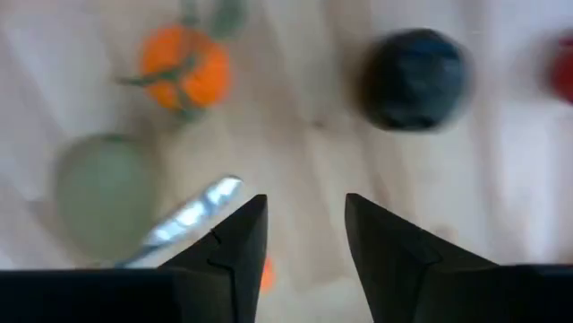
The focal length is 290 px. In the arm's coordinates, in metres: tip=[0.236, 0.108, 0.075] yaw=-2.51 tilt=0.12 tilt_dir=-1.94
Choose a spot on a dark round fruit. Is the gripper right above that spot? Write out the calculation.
Dark round fruit: at (416, 76)
Going straight down, the gripper lands at: (288, 149)
Offset right in the picture ≈ 0.058 m
Offset up in the picture ≈ 0.047 m
Picture right, in the arm's axes = (cos(yaw), sin(yaw)) = (cos(-2.51), sin(-2.51)) = (-0.807, -0.590)
Picture up, in the arm's axes = (-sin(yaw), cos(yaw)) = (0.590, -0.807)
Move = offset right × picture right + offset up × picture up = 0.058 × (-0.807, -0.590) + 0.047 × (0.590, -0.807) = (-0.019, -0.072) m
Goal = tip + move = (0.236, 0.108) + (-0.019, -0.072) = (0.217, 0.036) m
Length of the move = √((-0.019)² + (-0.072)²) = 0.074 m
Lined up (within 0.02 m)? 0.074 ≥ 0.02, so no
